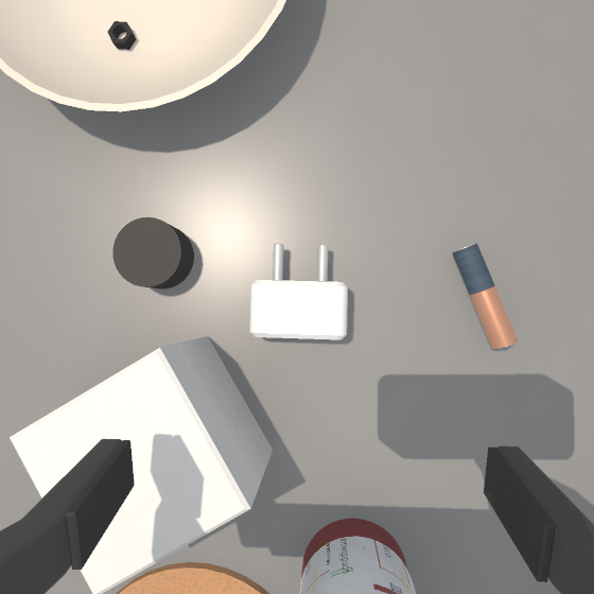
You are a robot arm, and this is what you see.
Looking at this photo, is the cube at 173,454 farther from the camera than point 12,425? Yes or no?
no
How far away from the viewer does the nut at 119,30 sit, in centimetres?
19.3 centimetres
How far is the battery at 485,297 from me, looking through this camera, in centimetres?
17.5 centimetres
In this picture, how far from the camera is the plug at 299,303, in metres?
0.173 metres
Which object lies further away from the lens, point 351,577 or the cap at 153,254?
the cap at 153,254
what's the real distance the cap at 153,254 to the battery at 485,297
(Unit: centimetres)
13.8 centimetres
